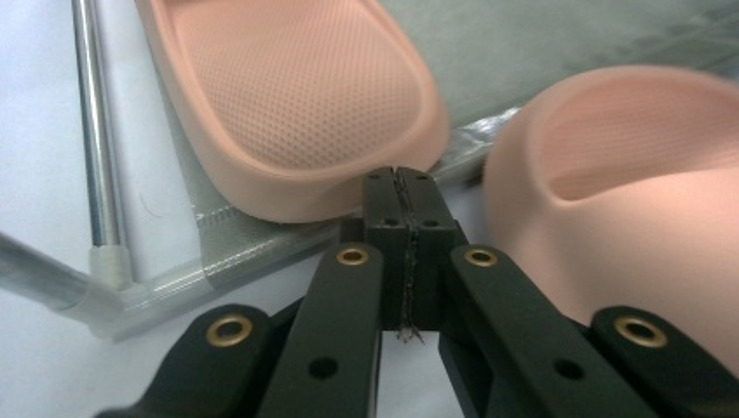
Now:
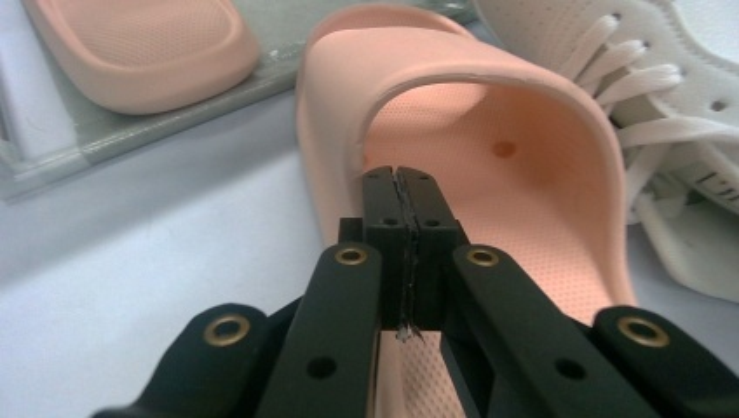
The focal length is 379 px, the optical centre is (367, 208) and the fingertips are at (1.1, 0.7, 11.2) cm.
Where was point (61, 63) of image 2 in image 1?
[189, 136]
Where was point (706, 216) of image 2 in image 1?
out of view
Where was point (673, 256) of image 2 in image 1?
out of view
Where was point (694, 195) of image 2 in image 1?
out of view
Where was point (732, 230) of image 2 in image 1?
out of view
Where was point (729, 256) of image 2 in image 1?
out of view
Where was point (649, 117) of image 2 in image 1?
out of view
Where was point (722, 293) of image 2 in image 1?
out of view
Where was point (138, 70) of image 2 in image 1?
[295, 175]
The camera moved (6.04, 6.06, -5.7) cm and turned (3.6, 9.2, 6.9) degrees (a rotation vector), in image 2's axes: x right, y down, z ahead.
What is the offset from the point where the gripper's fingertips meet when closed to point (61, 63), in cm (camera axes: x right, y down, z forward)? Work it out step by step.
Match in image 1: (189, 136)
Lens distortion: small
With the camera's turn undone = (189, 136) rotated by (-3.6, -9.2, -6.9) degrees = (103, 182)
Shift in y = 182 − 63 = 119 px
Pixels from centre = 182 − 208 = -26 px
Depth = (focal length × move down − pixels from centre × move ahead) ÷ shift = (379 × 6.06 − (-26) × (-5.7)) ÷ 119 = (2296.74 − 148.2) ÷ 119 = 2148.54 ÷ 119 = 18.1 cm
Right of the camera ≈ -14.8 cm
Down from the camera ≈ -7.0 cm
Offset = (right, down, depth) − fingertips = (-14.8, -7.0, 18.1) − (1.1, 0.7, 11.2) = (-15.9, -7.7, 6.9) cm
Is that point where the fingertips would close? no
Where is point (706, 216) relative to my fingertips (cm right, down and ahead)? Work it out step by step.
Match in image 1: out of view, so can't triangulate
Depth ≈ 15.8 cm
Right of the camera ≈ 14.3 cm
Down from the camera ≈ 0.4 cm
Offset = (right, down, depth) − fingertips = (14.3, 0.4, 15.8) − (1.1, 0.7, 11.2) = (13.2, -0.3, 4.6) cm
Is that point where the fingertips would close? no
